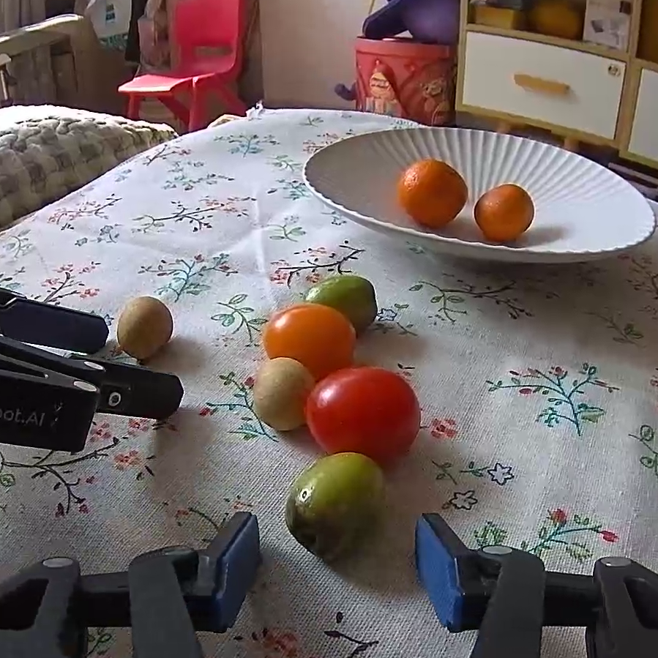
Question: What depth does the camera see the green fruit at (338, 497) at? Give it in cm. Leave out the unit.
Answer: 15.0

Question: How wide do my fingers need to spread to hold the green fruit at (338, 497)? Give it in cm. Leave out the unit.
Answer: 3.2

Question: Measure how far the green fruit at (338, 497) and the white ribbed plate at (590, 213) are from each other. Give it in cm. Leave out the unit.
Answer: 25.7

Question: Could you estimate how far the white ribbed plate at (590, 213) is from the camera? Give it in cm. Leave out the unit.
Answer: 29.6

